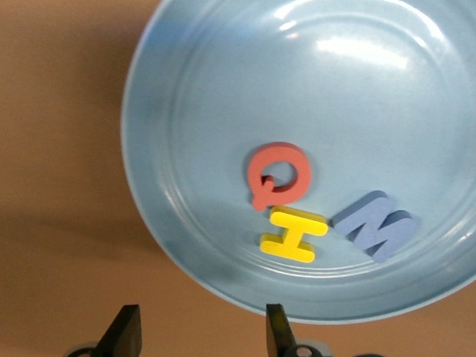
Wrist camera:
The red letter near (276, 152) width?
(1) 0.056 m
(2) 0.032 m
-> (2)
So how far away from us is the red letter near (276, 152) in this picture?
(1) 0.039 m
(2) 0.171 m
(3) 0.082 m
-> (2)
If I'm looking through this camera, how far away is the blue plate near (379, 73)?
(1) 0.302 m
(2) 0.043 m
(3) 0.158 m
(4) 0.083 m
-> (3)
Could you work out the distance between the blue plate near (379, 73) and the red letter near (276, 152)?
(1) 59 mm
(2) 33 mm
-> (1)
